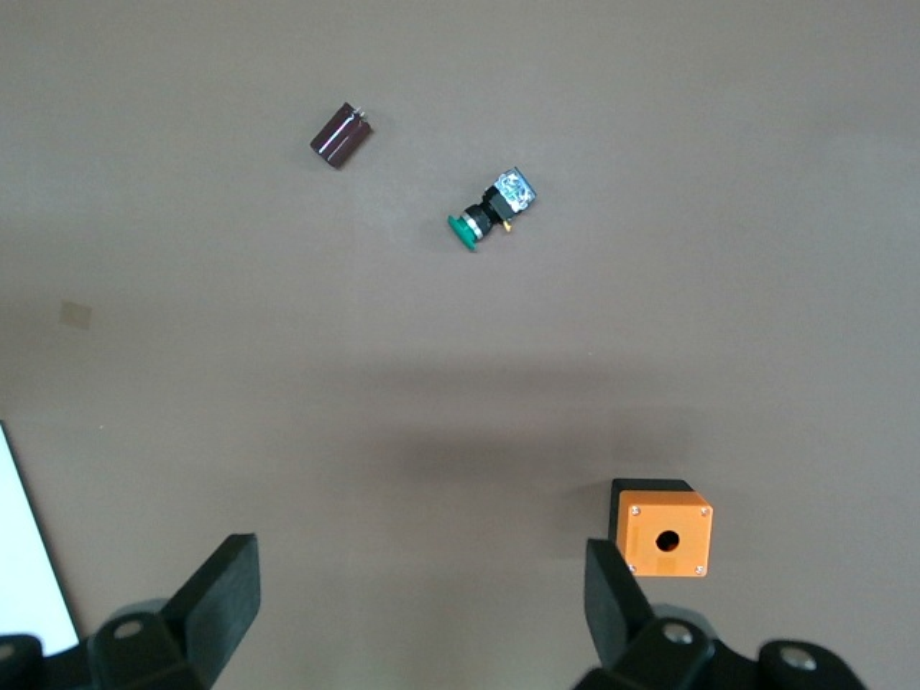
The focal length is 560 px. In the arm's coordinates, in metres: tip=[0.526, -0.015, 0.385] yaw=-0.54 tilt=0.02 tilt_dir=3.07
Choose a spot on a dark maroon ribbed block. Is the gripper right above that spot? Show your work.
Dark maroon ribbed block: at (347, 130)
Where the gripper would land: (457, 357)
Gap right in the picture: about -0.096 m
Gap up in the picture: about 0.211 m
Picture right, in the arm's axes = (cos(yaw), sin(yaw)) = (cos(-0.54), sin(-0.54)) = (0.858, -0.514)
Picture up, in the arm's axes = (-sin(yaw), cos(yaw)) = (0.514, 0.858)
Move = gap right * picture right + gap up * picture up = -0.096 * (0.858, -0.514) + 0.211 * (0.514, 0.858) = (0.026, 0.230) m
New position = tip + move = (0.526, -0.015) + (0.026, 0.230) = (0.552, 0.215) m
Length of the move = sqrt(0.026^2 + 0.230^2) = 0.231 m
Lined up (within 0.02 m)? 0.231 >= 0.02, so no
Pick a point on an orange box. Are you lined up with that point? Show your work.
Orange box: at (659, 518)
Where the gripper would land: (457, 357)
Gap right in the picture: about 0.186 m
Gap up in the picture: about -0.143 m
Picture right, in the arm's axes = (cos(yaw), sin(yaw)) = (cos(-0.54), sin(-0.54)) = (0.858, -0.514)
Picture up, in the arm's axes = (-sin(yaw), cos(yaw)) = (0.514, 0.858)
Move = gap right * picture right + gap up * picture up = 0.186 * (0.858, -0.514) + (-0.143) * (0.514, 0.858) = (0.086, -0.218) m
New position = tip + move = (0.526, -0.015) + (0.086, -0.218) = (0.612, -0.233) m
Length of the move = sqrt(0.086^2 + (-0.218)^2) = 0.234 m
Lined up (within 0.02 m)? 0.234 >= 0.02, so no
